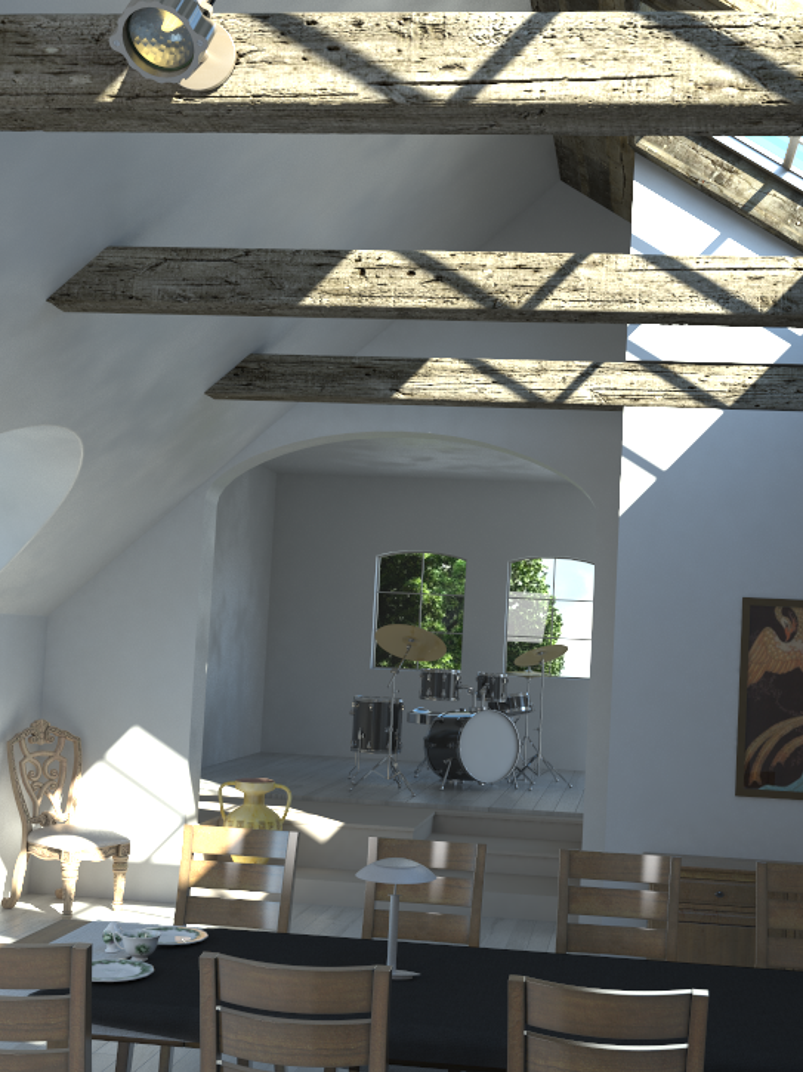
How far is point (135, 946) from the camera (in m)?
4.061
